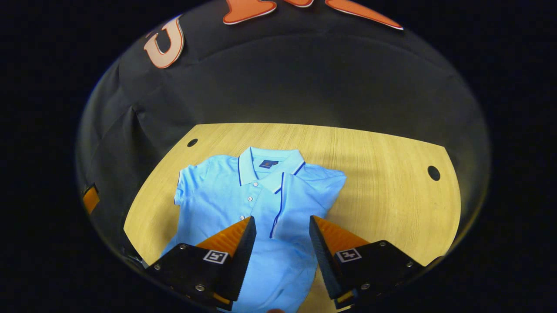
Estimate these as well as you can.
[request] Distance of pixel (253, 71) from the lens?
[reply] Approx. 26.6cm.
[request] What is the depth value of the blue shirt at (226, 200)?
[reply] Approx. 27.5cm.
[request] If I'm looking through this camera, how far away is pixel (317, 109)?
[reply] Approx. 33.5cm.
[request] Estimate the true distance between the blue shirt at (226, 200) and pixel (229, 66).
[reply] Approx. 36.3cm.
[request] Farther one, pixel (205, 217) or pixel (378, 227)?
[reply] Pixel (205, 217).
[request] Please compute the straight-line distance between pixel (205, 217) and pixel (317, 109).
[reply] Approx. 39.8cm.
